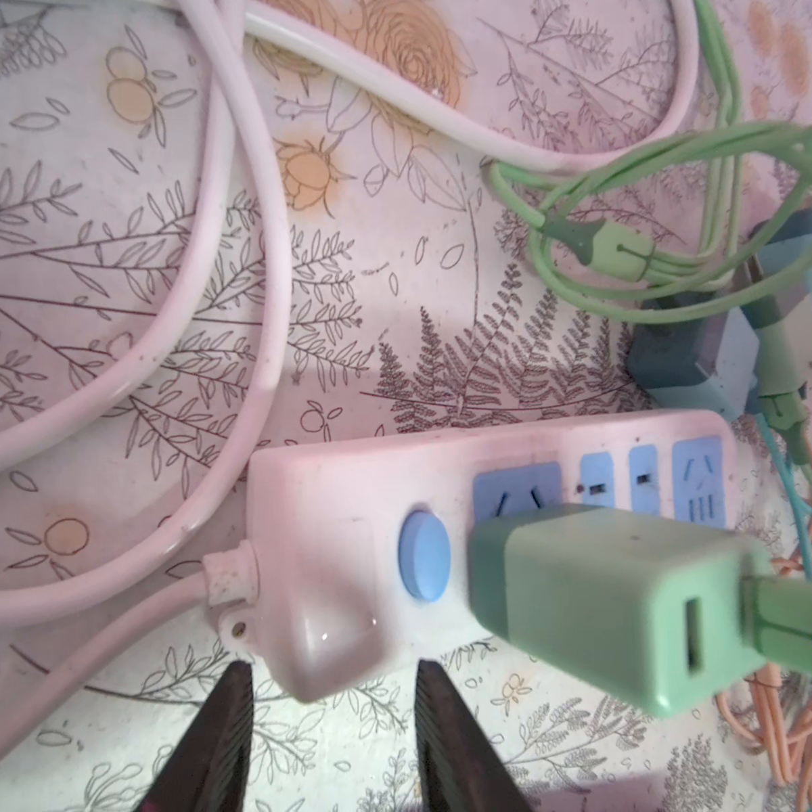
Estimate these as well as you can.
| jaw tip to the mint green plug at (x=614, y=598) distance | 5 cm |
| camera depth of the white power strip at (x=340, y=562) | 9 cm |
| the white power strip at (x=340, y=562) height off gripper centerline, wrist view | 2 cm up |
